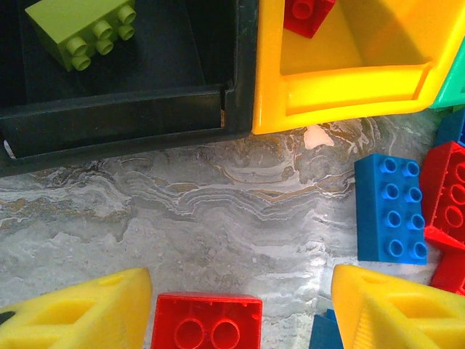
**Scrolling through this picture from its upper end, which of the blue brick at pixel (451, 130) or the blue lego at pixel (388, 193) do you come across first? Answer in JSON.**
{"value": "the blue brick"}

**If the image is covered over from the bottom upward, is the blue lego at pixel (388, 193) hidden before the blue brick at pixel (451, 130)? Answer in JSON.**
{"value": "yes"}

